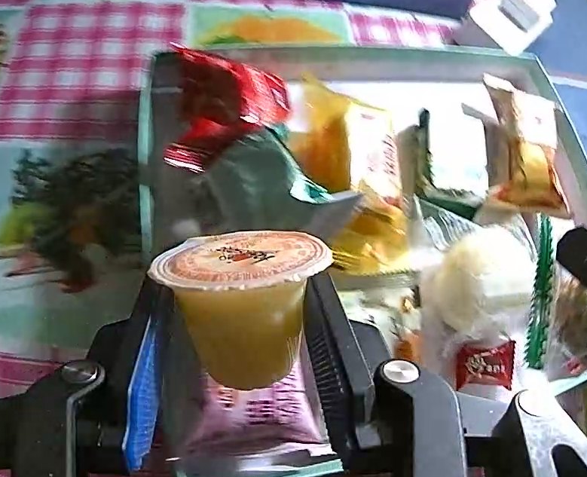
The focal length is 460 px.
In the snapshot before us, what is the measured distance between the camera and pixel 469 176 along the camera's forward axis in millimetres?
254

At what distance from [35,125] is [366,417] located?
253 mm

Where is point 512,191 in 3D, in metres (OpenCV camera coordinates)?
(0.134, -0.024, 0.259)

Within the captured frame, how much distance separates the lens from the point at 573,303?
0.149m

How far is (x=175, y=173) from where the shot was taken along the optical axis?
21.7cm

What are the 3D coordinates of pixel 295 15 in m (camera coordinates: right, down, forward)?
(0.004, -0.162, 0.312)

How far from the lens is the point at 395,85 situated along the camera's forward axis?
0.990 ft

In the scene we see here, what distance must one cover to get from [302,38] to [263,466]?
0.881ft

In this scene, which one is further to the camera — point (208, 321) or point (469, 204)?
point (469, 204)

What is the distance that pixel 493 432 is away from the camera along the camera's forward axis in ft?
0.239

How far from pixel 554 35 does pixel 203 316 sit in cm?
44.9

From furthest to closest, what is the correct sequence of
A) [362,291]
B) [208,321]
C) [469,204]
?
1. [469,204]
2. [362,291]
3. [208,321]

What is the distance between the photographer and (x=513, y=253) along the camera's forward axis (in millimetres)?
221

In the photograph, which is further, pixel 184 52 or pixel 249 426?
pixel 184 52

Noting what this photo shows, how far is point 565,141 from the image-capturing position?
0.298 meters

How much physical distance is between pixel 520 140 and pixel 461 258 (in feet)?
0.334

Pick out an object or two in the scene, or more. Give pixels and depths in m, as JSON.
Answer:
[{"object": "smooth tapered jelly cup", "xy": [240, 313], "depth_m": 0.106}, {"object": "shallow pale-green tray", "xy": [148, 133], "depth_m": 0.226}]

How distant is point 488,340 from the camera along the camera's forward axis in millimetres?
238
